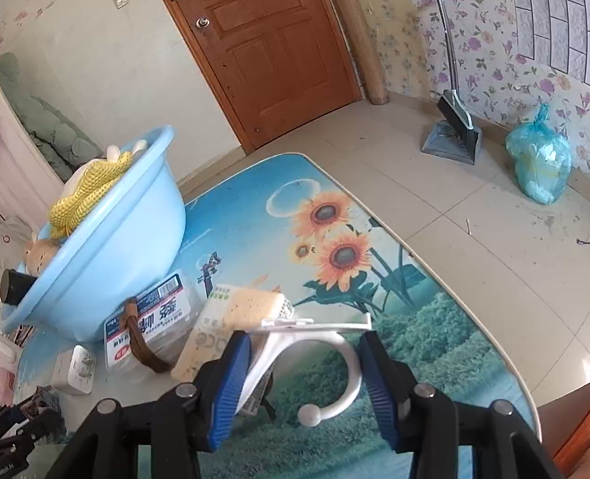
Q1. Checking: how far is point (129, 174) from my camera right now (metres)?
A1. approx. 0.147 metres

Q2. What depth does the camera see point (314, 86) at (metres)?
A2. approx. 1.571 metres

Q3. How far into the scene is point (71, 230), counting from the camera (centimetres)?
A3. approx. 18.6 centimetres

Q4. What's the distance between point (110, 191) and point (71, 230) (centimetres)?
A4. approx. 10.1 centimetres

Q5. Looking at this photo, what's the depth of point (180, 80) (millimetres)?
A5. approx. 1256 millimetres

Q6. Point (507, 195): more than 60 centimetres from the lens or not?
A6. yes

